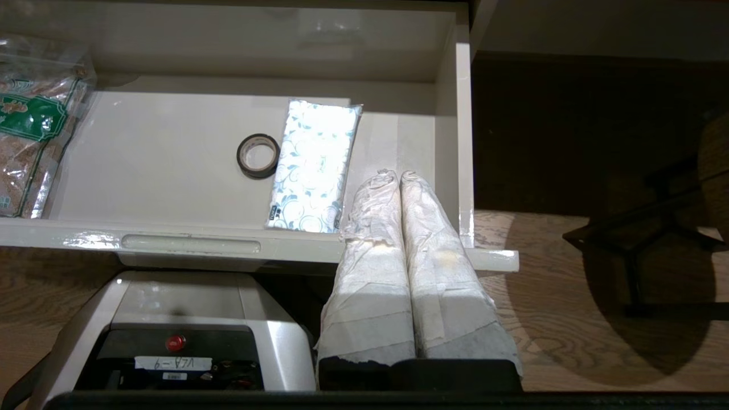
pixel column 242, row 302 farther than pixel column 368, row 38 by: 14.4 centimeters
farther of pixel column 650, row 293 and pixel column 303, row 363: pixel column 650, row 293
direct distance pixel column 303, row 363–pixel column 53, row 74: 59.3 centimeters
pixel column 423, row 21 range from camera: 45.0 centimeters
pixel column 53, row 74 depth: 54.3 centimeters
depth to pixel column 198, row 179: 54.3 centimeters
